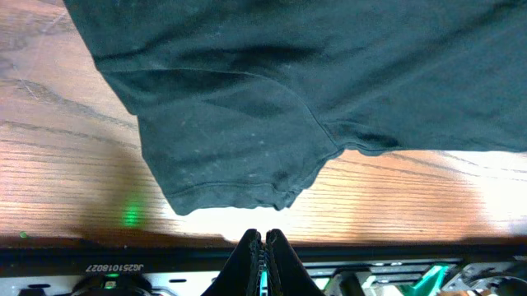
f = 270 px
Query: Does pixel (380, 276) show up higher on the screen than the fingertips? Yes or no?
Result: No
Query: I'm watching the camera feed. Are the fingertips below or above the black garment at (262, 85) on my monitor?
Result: Below
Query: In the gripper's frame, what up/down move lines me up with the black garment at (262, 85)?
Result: 0.03 m up
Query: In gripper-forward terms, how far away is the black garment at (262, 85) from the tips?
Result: Roughly 0.11 m
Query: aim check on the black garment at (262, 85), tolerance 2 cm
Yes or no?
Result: No
